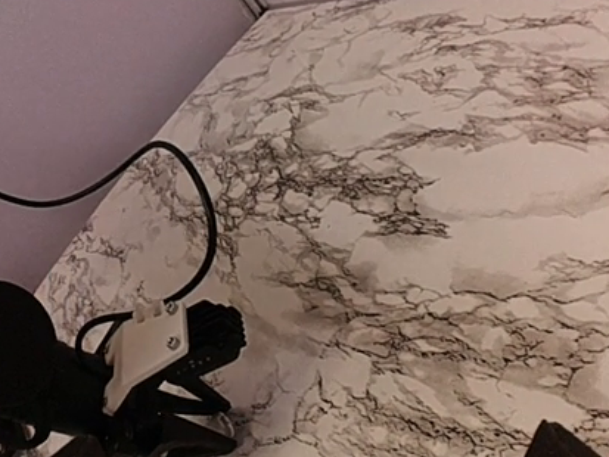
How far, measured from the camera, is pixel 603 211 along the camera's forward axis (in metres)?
0.29

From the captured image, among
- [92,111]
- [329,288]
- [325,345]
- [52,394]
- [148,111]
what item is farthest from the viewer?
[148,111]

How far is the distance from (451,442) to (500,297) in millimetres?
96

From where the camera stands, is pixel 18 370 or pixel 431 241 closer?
pixel 18 370

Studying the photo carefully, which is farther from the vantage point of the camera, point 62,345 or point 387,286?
point 387,286

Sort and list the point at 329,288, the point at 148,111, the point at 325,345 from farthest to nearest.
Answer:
the point at 148,111
the point at 329,288
the point at 325,345

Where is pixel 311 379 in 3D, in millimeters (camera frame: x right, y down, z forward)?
(5, 106, 347)

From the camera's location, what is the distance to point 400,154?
43.1 centimetres

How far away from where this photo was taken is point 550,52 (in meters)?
0.40

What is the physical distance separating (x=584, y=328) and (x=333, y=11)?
0.58m

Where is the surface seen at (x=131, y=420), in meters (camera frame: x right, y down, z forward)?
(-0.101, 0.113, 0.273)

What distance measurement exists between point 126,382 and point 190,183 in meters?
0.37

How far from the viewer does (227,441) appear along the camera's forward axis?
0.33 m

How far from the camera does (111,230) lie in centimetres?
65.4

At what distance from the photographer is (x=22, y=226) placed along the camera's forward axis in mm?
717

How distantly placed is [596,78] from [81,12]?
0.73 metres

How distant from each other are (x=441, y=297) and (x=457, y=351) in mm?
42

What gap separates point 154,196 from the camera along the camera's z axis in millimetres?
638

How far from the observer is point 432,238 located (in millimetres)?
360

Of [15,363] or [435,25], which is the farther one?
[435,25]

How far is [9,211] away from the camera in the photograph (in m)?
0.70

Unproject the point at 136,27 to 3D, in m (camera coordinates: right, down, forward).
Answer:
(-0.283, -0.335, 0.776)

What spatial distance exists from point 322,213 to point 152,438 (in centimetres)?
23.9
